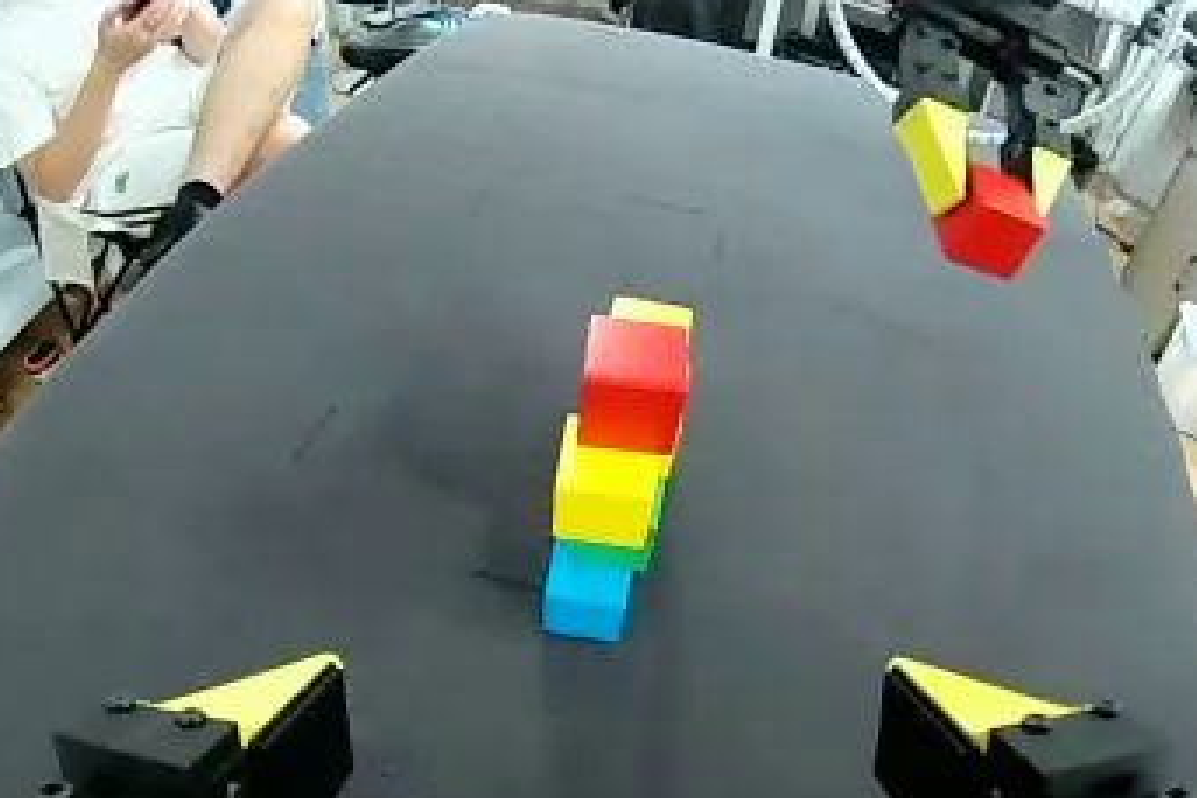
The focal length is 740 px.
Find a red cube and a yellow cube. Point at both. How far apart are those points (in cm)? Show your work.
Red cube: at (635, 386), depth: about 21.1 cm
Yellow cube: at (603, 488), depth: about 22.0 cm
Gap across the image: about 3.2 cm
Depth gap = 22.0 - 21.1 = 0.9 cm
Straight-line distance = sqrt(gap across the image^2 + depth gap^2) = sqrt(3.2^2 + 0.9^2) = 3.3 cm
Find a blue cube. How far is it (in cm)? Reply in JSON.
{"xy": [589, 593], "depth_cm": 26.0}
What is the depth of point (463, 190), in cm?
49.2
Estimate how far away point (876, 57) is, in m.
2.33
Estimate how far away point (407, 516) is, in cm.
31.1
